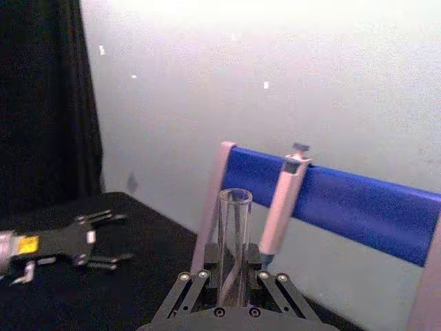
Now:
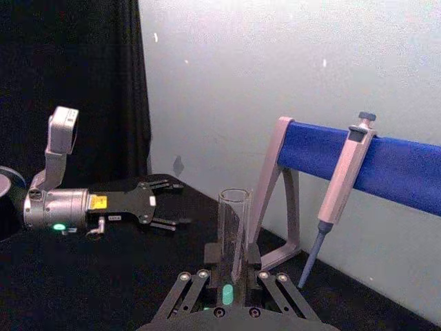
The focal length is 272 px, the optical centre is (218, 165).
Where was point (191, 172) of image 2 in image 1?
[145, 190]
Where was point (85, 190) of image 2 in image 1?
[10, 233]
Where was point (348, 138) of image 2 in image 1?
[284, 169]
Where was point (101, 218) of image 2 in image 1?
[29, 264]
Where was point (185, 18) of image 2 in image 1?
[130, 33]
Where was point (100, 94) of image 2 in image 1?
[43, 111]
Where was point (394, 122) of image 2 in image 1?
[331, 144]
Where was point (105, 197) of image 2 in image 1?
[35, 238]
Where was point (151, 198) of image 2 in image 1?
[90, 233]
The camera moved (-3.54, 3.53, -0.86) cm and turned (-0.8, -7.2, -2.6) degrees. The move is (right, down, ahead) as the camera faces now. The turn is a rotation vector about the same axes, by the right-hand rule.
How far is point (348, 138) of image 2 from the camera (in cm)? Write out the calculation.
In image 1: (284, 169)
Lens distortion: small
With the camera's turn undone = (284, 169) rotated by (0.8, 7.2, 2.6) degrees = (321, 169)
Shift in y = 169 - 138 = 31 px
Pixels from centre = 169 - 165 = 4 px
Depth = (focal length × move down - pixels from centre × move ahead) / shift = (272 × 3.53 - 4 × (-0.86)) / 31 = (960.16 - (-3.44)) / 31 = 963.6 / 31 = 31.1 cm
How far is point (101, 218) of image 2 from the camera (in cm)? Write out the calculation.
In image 1: (29, 264)
Lens distortion: small
With the camera's turn undone = (29, 264) rotated by (0.8, 7.2, 2.6) degrees = (73, 245)
Shift in x = 73 - 101 = -28 px
Pixels from centre = 73 - 218 = -145 px
Depth = (focal length × move right - pixels from centre × move ahead) / shift = (272 × (-3.54) - (-145) × (-0.86)) / (-28) = (-962.88 - 124.7) / (-28) = -1087.58 / (-28) = 38.8 cm
